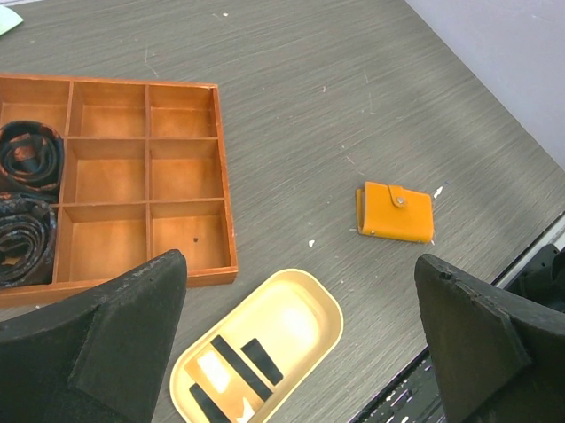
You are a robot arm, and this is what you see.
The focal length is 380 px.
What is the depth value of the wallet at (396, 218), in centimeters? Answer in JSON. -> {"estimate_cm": 53.2}
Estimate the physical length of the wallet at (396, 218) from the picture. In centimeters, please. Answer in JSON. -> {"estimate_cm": 11.1}
